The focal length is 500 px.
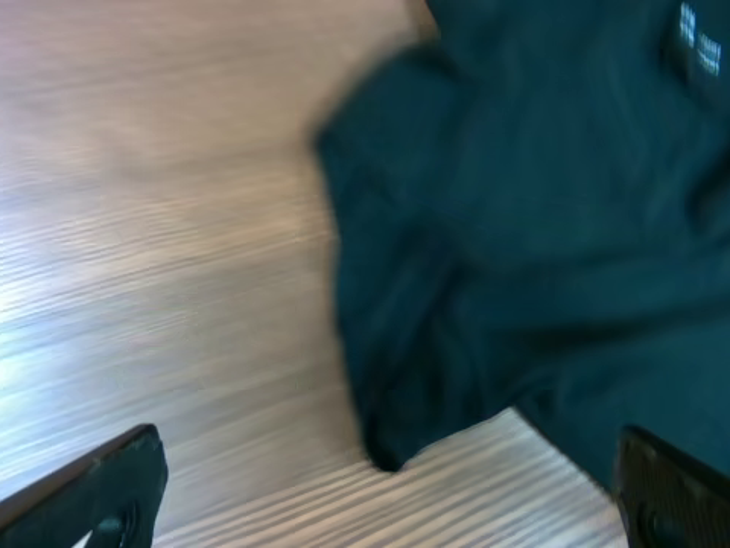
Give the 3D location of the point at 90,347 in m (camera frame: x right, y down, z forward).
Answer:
(-0.134, 0.036, 0.248)

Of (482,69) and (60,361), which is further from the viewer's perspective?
(482,69)

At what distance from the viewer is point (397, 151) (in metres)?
0.303

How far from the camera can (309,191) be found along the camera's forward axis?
28.6 cm

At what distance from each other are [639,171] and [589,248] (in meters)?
0.080

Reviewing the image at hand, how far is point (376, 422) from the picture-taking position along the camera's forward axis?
0.931 feet

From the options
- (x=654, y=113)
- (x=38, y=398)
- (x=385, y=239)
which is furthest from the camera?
(x=654, y=113)

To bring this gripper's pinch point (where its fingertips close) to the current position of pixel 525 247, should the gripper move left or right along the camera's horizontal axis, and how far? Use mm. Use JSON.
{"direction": "right", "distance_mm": 103}

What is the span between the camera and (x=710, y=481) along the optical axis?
0.067m

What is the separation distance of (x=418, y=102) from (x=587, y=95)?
5.40 inches

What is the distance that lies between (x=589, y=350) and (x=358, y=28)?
260 millimetres

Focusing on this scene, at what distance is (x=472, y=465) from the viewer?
29.9cm

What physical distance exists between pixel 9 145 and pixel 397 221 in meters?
0.201

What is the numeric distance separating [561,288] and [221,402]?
22.7 centimetres

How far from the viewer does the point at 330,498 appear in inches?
10.75

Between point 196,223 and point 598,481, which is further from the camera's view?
point 598,481

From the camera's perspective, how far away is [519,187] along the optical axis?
1.073ft

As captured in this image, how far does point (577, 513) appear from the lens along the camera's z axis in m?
0.317

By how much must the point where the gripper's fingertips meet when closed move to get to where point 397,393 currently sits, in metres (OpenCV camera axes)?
(0.015, 0.036, 0.194)

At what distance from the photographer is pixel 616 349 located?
0.337 m

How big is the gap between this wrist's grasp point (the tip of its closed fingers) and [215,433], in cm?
19.1

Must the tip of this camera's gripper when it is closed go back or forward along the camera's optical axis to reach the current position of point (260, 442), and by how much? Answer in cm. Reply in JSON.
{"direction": "forward", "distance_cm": 17.1}

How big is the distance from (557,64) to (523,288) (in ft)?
0.543

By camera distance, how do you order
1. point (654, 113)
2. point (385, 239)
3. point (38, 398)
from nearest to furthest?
1. point (38, 398)
2. point (385, 239)
3. point (654, 113)

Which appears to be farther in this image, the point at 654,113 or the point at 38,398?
the point at 654,113

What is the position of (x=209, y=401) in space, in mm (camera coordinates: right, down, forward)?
(-80, 66, 261)

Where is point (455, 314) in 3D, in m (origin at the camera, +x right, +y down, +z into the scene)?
(0.057, 0.025, 0.304)
